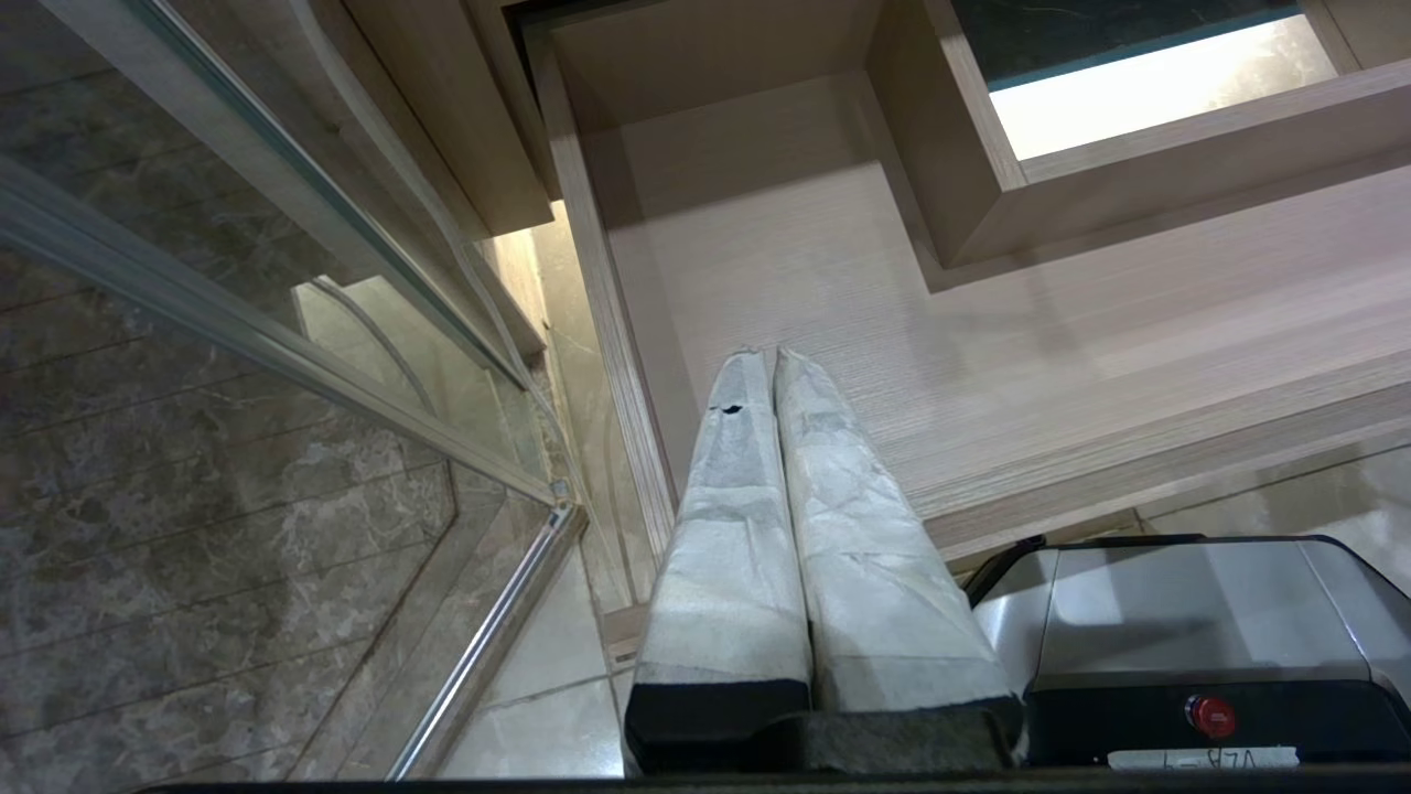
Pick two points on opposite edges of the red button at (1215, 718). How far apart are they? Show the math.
Physical span ≈ 3.5 cm
Edge pixels: (1190, 699), (1233, 732)
Span in the image = √((1233 − 1190)² + (732 − 699)²) = 54 px
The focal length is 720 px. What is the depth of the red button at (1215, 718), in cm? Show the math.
Distance from the camera = focal length × physical span ÷ span in the image = 720 × 3.5 ÷ 54 = 46.7 cm
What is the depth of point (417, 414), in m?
0.40
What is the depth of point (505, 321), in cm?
64.7
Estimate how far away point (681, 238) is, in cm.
54.2
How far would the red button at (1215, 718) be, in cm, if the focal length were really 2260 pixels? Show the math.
Distance from the camera = focal length × physical span ÷ span in the image = 2260 × 3.5 ÷ 54 = 146.5 cm
